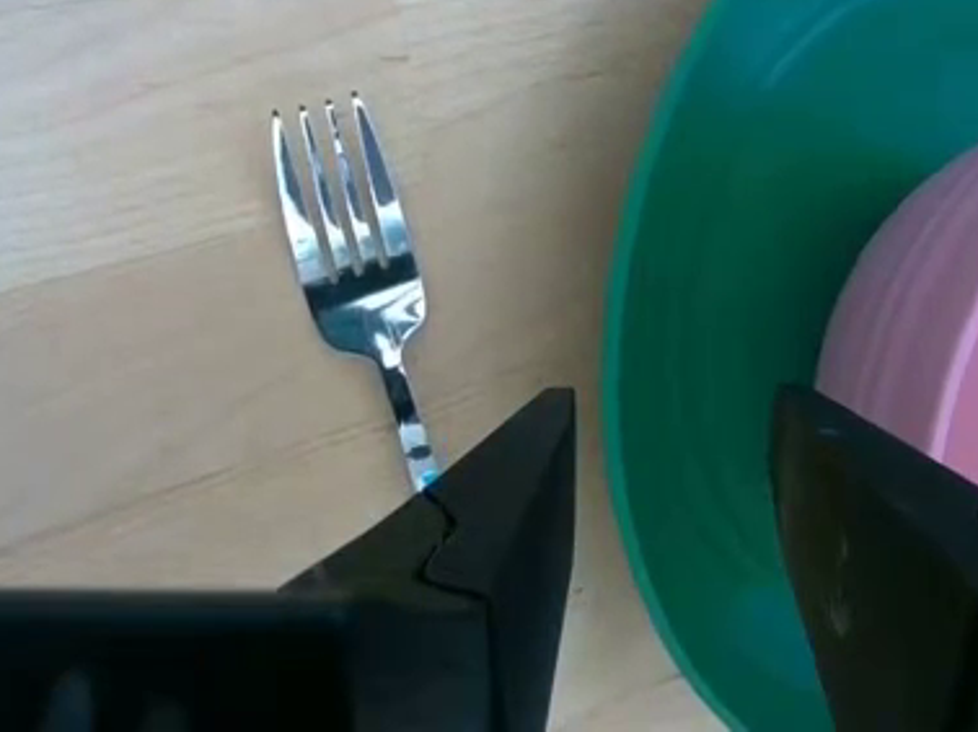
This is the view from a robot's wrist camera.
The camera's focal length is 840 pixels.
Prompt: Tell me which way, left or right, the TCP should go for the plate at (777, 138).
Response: right

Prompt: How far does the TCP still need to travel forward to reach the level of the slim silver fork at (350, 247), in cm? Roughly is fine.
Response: 7

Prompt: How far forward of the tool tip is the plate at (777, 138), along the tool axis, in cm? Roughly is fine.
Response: 10

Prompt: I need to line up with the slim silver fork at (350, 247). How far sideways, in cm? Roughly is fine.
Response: left: 6

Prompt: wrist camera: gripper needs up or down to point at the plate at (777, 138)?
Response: up

